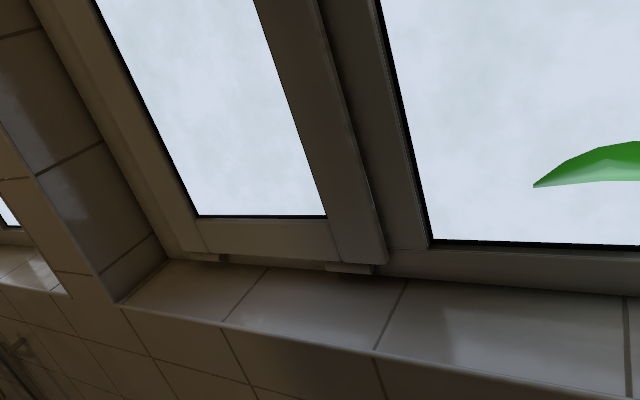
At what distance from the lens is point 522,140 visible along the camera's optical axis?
1.572 ft

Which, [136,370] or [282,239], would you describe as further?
[136,370]

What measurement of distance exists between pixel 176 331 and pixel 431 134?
531 millimetres

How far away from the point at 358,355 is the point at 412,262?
0.149m

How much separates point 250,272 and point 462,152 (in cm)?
42.7

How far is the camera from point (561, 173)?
1.190 ft

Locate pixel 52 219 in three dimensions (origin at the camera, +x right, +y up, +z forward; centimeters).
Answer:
(-45.0, -3.3, 75.3)

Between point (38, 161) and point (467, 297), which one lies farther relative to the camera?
point (38, 161)

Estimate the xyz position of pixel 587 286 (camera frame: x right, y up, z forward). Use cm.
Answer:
(30.7, -9.9, 51.4)

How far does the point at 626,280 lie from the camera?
0.488 metres

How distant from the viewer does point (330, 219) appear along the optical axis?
2.033 ft

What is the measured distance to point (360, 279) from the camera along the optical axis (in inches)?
26.37

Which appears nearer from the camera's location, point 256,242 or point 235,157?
point 235,157

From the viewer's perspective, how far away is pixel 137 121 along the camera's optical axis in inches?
27.72

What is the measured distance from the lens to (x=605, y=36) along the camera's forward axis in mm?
398

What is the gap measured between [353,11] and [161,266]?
647mm

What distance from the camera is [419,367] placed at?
50.8 cm

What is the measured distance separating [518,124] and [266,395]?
555mm

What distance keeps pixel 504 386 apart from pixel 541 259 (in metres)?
0.154

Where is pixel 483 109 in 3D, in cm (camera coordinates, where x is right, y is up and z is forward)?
(17.6, 9.7, 48.1)

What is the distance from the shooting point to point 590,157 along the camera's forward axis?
35.9 centimetres

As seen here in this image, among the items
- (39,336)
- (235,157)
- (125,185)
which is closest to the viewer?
(235,157)

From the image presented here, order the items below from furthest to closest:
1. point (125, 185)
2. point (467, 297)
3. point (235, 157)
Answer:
point (125, 185)
point (235, 157)
point (467, 297)
